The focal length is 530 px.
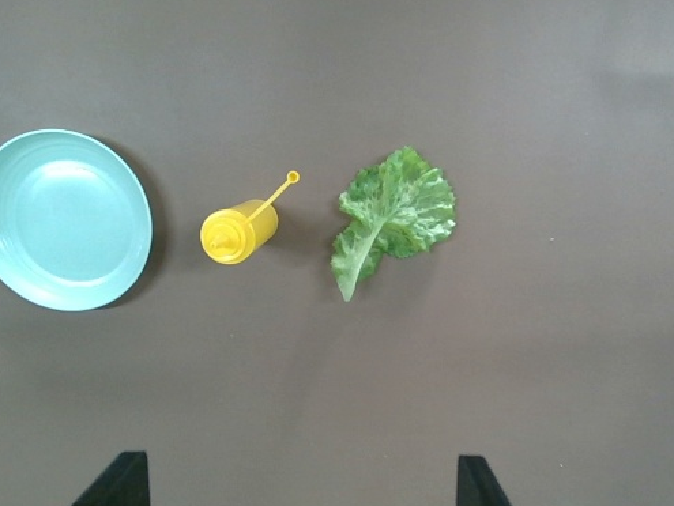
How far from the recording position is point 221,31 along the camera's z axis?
562 millimetres

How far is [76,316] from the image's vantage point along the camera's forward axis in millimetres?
620

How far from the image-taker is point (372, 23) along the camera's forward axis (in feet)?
1.823

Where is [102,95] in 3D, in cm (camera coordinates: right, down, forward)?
(-25.3, -17.0, 57.7)

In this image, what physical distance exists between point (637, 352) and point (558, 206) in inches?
7.90

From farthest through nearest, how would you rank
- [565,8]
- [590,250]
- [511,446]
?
[511,446], [590,250], [565,8]

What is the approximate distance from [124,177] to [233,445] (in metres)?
0.341

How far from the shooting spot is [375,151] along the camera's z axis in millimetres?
577

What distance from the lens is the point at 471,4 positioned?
1.802 feet

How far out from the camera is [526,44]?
0.553m

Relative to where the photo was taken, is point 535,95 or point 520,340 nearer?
point 535,95

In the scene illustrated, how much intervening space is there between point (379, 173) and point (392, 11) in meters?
0.166

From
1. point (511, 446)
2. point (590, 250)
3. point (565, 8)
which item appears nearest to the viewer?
point (565, 8)

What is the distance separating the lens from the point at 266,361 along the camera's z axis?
620 millimetres

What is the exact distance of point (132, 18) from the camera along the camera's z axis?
1.847ft

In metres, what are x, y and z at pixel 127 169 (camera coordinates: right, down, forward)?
(-0.222, -0.089, 0.564)

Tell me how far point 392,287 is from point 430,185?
122mm

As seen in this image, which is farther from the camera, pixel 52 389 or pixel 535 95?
pixel 52 389

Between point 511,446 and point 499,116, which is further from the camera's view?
point 511,446

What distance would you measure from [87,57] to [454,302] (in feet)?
1.580

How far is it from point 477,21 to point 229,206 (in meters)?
0.327

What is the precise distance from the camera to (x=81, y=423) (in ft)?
2.107

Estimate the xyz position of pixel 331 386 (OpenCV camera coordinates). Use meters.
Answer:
(-0.006, 0.160, 0.622)
